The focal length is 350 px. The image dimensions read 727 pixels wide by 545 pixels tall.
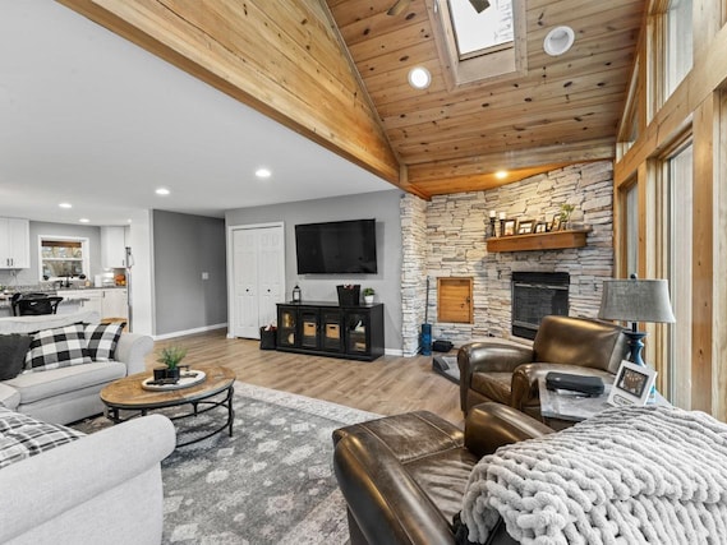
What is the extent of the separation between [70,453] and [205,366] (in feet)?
5.43

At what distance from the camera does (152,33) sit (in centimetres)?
151

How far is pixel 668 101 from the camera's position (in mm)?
2074

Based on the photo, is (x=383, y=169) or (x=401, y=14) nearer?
(x=401, y=14)

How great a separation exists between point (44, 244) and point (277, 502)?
867 cm

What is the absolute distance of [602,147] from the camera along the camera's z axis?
138 inches

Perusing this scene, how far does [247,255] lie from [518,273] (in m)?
4.28

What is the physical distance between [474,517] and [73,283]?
30.6 ft

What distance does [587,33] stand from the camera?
9.13ft

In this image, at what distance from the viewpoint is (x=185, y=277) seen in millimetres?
6451

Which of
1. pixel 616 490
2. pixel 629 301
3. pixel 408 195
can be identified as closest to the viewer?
pixel 616 490

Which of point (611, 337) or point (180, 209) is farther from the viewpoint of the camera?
point (180, 209)

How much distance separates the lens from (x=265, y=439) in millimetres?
2440

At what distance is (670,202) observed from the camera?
7.69 ft

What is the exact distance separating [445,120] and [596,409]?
3.06 meters

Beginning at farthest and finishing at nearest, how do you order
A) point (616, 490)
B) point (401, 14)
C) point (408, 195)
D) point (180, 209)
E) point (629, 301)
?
point (180, 209) → point (408, 195) → point (401, 14) → point (629, 301) → point (616, 490)

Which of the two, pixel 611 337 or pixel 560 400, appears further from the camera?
pixel 611 337

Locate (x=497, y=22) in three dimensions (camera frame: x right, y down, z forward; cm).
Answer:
(117, -220, 309)

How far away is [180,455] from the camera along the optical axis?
2.25 m

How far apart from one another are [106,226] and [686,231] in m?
10.1

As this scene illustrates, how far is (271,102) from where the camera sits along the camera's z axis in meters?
2.23

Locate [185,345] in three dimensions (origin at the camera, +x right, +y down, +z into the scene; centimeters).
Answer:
(-284, 116, 555)

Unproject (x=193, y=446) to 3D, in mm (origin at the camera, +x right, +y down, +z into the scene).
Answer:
(-1160, 1182, 2368)
